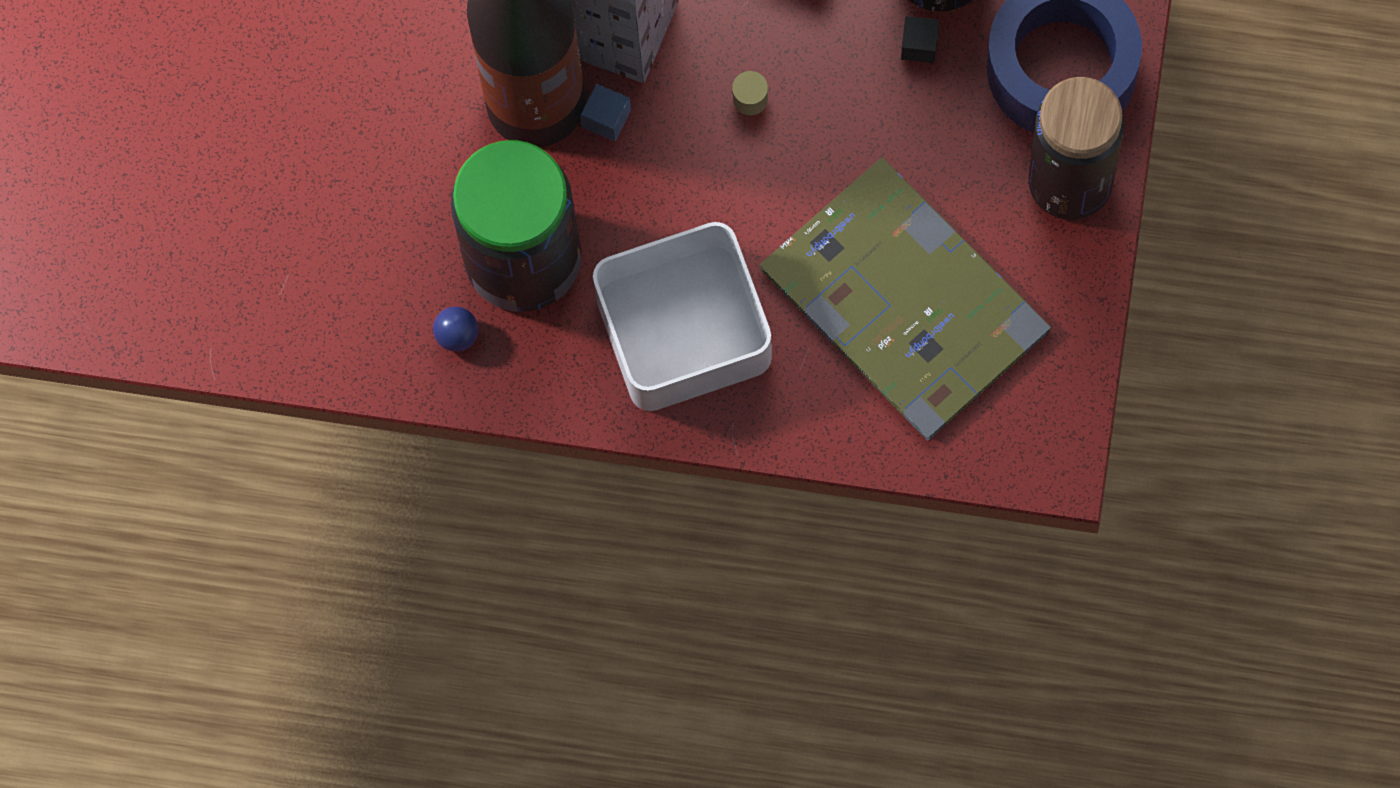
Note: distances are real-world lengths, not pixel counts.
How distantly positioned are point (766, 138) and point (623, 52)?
12.9 centimetres

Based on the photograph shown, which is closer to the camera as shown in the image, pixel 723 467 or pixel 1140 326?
pixel 723 467

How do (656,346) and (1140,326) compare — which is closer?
(656,346)

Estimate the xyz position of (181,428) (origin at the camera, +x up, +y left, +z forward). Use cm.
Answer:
(-3.2, 48.1, 404.9)

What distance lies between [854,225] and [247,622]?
0.954 m

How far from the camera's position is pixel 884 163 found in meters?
3.288

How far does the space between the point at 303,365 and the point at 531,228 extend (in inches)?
9.43

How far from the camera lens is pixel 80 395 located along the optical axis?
4061mm

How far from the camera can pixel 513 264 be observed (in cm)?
316.0

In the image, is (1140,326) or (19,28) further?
(1140,326)

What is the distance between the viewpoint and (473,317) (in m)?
3.247

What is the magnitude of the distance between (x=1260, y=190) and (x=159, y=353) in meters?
1.249

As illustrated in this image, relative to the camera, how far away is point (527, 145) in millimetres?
3153

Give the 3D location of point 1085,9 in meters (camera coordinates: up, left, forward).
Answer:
(0.290, -0.291, 3.294)

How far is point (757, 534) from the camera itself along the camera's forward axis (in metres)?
4.005

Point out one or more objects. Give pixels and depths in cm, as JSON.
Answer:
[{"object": "book", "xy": [905, 298], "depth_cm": 325.7}, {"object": "cube", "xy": [605, 112], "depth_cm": 328.7}]

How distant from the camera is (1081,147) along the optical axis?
3142mm

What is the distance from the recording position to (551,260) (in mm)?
3181
